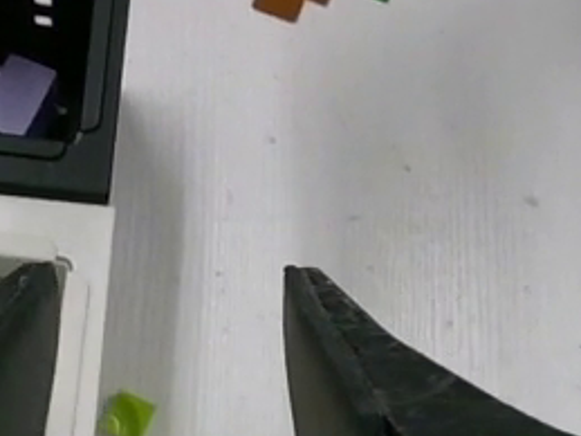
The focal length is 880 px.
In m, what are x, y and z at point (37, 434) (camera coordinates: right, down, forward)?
(-0.039, 0.033, 0.132)

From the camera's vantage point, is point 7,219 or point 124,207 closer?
point 7,219

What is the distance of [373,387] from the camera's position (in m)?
0.093

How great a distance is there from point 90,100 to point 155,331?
13.8 centimetres

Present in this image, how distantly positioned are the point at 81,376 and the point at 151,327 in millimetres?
140

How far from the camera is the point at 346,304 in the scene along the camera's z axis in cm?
12.5

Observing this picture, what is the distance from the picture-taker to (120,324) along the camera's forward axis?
1.153 feet

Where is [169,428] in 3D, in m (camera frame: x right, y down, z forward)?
(-0.048, 0.082, 0.342)

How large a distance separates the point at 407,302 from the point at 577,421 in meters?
0.086

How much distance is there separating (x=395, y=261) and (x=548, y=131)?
10.8cm

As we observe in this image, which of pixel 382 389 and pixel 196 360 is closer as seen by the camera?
pixel 382 389

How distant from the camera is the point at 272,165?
39.3cm

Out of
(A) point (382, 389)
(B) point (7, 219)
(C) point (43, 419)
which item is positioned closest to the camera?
(A) point (382, 389)

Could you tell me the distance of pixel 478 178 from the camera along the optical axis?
41.7cm

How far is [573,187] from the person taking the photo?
1.402ft

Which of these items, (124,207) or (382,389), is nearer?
(382,389)

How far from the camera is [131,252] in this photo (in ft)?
1.192

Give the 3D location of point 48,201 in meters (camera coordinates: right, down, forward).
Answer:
(-0.065, -0.004, 0.230)

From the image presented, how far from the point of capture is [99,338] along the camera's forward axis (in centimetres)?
21.9

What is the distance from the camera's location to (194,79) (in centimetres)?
39.9

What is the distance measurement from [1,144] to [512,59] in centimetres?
29.2

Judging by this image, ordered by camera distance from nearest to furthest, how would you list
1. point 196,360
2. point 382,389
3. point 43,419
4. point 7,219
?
point 382,389
point 43,419
point 7,219
point 196,360

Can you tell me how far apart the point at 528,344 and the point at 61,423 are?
0.241 meters
